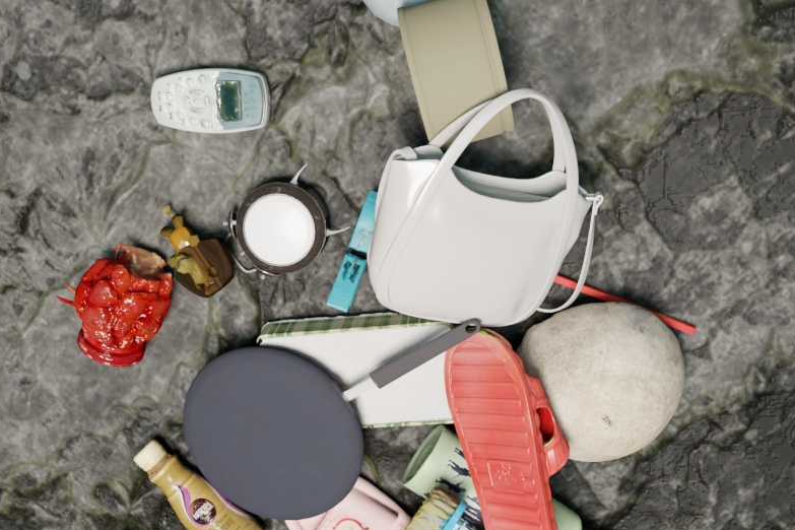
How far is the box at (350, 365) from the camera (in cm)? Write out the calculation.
Edges: (259, 333), (450, 328)
True size ≈ 19.6 cm
Size in the image = √((450 − 259)² + (333 − 328)²) = 191 px
Focal length ≈ 930 px
Depth = focal length × true size ÷ size in the image = 930 × 19.6 ÷ 191 = 95.4 cm
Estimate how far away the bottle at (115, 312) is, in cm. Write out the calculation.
Edges: (82, 352), (170, 273)
True size ≈ 12.0 cm
Size in the image = √((170 − 82)² + (352 − 273)²) = 118 px
Depth = focal length × true size ÷ size in the image = 930 × 12.0 ÷ 118 = 94.6 cm
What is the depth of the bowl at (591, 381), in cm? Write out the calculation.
Edges: (570, 307), (640, 450)
True size ≈ 15.4 cm
Size in the image = √((640 − 570)² + (450 − 307)²) = 159 px
Depth = focal length × true size ÷ size in the image = 930 × 15.4 ÷ 159 = 90.1 cm
